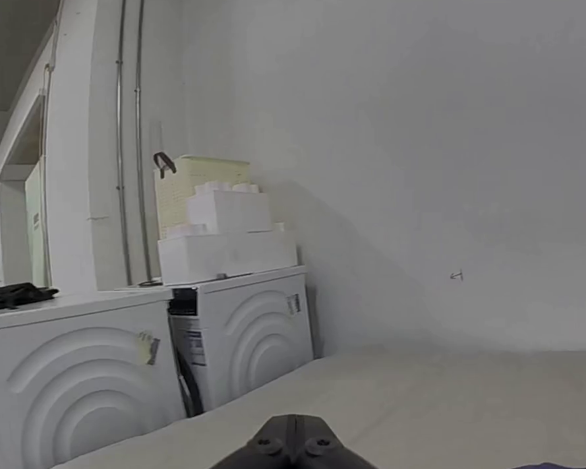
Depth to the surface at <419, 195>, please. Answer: Close to 52.3 in.
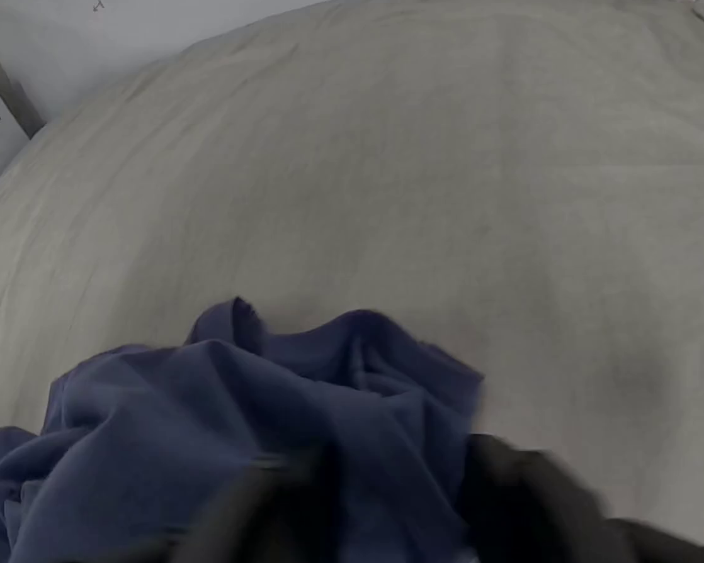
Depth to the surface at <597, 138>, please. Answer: Close to 7.1 in.
